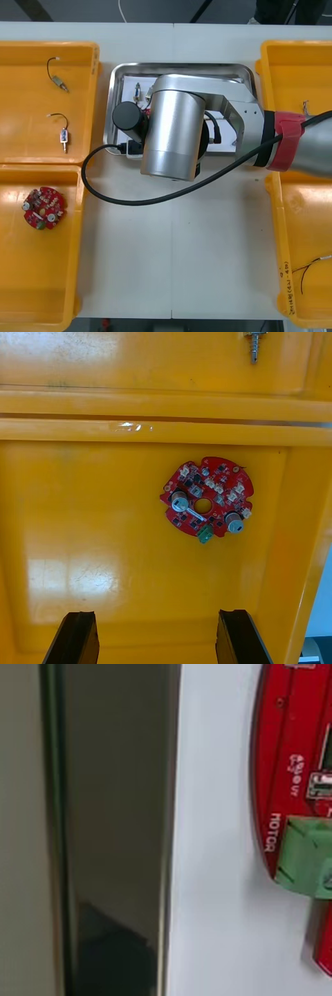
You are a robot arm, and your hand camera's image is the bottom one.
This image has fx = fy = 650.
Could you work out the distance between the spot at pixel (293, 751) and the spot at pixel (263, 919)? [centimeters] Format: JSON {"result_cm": 3.4}
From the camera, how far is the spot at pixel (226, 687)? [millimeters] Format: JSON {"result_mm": 118}
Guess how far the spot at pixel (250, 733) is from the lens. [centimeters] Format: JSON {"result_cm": 12.2}
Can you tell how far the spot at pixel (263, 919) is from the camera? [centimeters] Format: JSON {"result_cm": 13.4}
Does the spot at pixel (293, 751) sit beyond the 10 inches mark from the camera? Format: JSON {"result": false}
